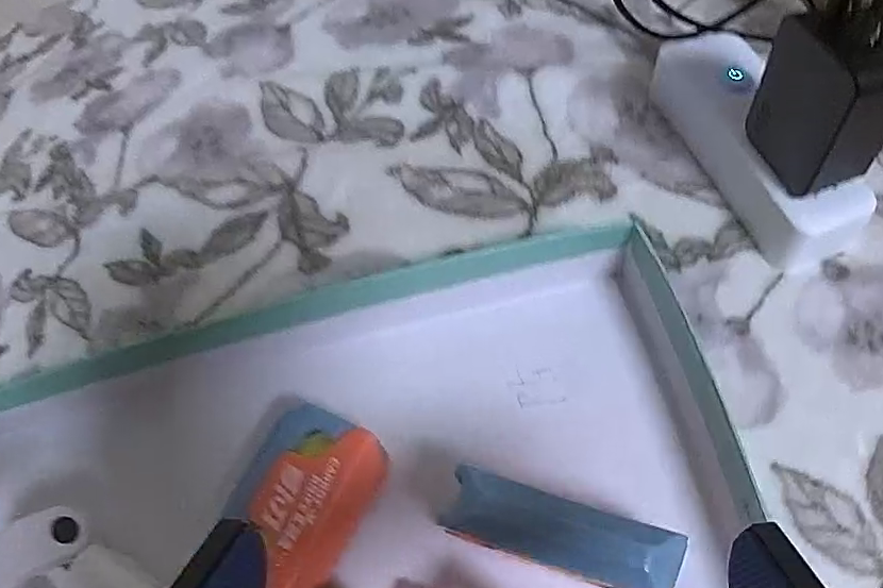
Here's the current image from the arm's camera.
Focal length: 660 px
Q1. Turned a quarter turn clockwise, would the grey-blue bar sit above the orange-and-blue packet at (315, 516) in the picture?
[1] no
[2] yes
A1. 1

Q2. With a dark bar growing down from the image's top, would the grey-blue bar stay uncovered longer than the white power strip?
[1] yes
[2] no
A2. 1

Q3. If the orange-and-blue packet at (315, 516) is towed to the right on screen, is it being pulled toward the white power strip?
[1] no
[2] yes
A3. 2

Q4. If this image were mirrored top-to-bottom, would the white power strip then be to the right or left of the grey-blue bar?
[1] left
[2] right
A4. 2

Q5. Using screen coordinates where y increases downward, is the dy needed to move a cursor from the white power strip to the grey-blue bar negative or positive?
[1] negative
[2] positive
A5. 2

